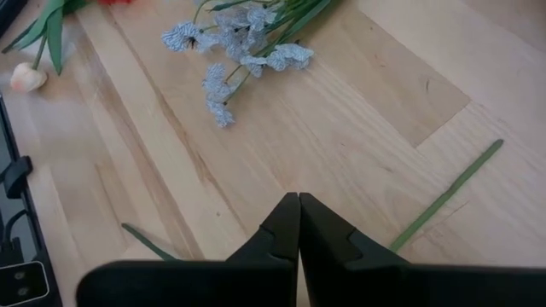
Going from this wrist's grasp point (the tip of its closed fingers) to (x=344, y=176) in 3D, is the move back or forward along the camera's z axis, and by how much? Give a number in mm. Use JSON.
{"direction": "forward", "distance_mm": 97}

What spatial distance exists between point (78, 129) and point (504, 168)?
425mm

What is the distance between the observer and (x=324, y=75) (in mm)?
227

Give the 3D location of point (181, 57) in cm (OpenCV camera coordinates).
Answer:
(-9.9, -10.4, 29.3)

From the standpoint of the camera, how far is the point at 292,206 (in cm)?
8.9

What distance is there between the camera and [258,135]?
0.789ft

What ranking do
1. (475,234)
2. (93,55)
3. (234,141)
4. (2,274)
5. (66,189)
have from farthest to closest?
(93,55), (66,189), (2,274), (234,141), (475,234)

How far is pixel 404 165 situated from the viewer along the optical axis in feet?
0.628

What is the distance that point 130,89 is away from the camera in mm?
315

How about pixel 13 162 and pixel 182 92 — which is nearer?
pixel 182 92

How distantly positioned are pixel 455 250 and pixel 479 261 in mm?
13

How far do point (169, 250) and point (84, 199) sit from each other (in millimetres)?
136

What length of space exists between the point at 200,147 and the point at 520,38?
0.254m

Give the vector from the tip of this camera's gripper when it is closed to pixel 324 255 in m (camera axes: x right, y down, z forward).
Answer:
(0.002, 0.007, -0.040)

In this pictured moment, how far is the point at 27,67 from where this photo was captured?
37.0 centimetres

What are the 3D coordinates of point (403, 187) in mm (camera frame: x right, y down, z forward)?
(89, 22, 190)

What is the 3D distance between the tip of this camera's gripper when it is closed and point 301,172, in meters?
0.111

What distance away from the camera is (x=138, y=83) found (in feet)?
1.024

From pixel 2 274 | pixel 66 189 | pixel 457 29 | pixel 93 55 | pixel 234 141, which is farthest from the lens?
pixel 93 55

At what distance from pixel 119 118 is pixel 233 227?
19.3 cm

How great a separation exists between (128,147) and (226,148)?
126mm

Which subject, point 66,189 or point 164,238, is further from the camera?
point 66,189

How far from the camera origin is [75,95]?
355mm

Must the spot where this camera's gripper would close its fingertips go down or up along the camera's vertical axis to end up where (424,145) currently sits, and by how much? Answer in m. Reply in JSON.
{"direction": "up", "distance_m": 0.025}

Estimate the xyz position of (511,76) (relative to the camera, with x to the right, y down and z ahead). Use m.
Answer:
(0.153, -0.051, 0.177)

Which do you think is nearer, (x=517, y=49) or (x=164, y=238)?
(x=517, y=49)

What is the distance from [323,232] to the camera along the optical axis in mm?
72
